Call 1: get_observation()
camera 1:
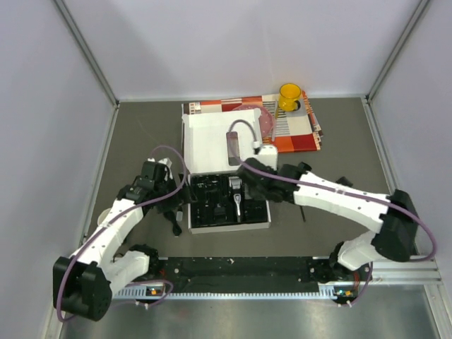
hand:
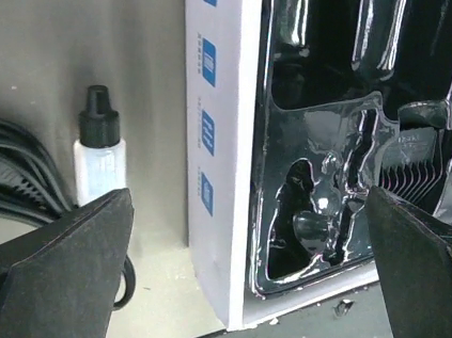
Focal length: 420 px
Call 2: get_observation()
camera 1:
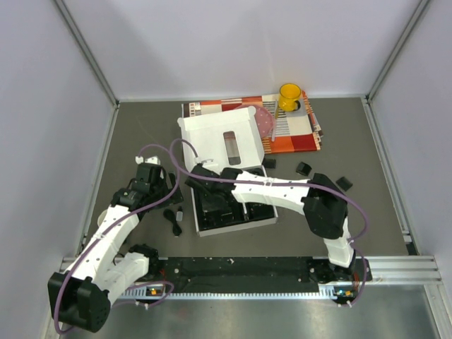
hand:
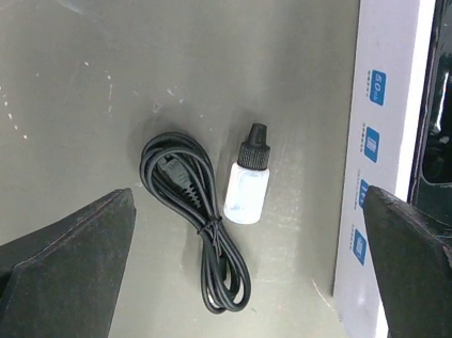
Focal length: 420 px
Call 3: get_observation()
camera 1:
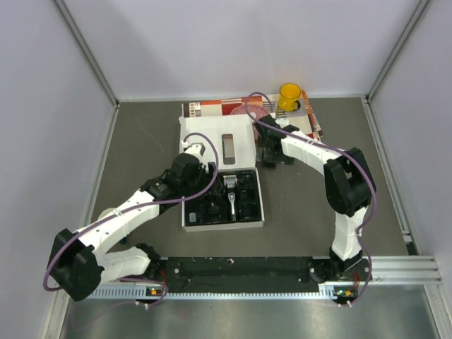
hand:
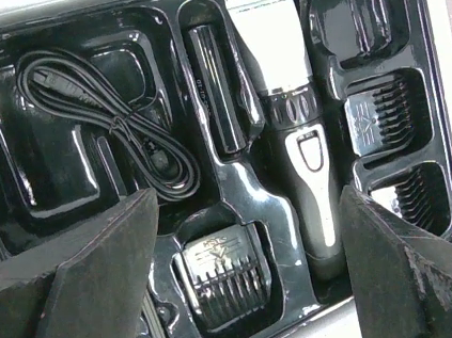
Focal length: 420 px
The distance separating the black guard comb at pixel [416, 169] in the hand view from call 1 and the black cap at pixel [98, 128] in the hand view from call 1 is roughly 15.5 cm.
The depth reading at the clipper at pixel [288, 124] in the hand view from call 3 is 22.3 cm.
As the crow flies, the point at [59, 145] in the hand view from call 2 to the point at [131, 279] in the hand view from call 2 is 9.0 cm.
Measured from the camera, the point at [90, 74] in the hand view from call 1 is 17.0 cm away.
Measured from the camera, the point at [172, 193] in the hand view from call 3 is 21.6 cm away.
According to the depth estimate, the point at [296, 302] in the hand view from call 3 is 23.7 cm from the camera.
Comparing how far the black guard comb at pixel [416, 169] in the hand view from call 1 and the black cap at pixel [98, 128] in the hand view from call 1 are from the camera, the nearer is the black cap.
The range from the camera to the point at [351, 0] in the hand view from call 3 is 22.8 cm.
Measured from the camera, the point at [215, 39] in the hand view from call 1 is 14.7 cm away.
